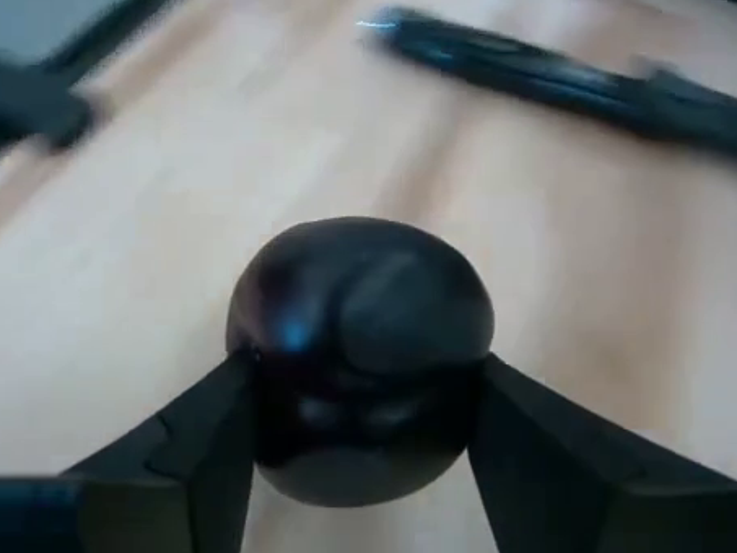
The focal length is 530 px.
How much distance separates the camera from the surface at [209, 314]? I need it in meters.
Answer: 0.146 meters
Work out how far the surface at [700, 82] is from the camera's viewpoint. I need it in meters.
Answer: 0.257 meters
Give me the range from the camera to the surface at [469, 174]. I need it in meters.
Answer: 0.196 meters
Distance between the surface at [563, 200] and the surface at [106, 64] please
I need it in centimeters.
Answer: 17.5 centimeters
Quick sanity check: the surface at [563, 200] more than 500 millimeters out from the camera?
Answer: nope
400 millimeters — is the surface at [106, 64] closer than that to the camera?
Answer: yep
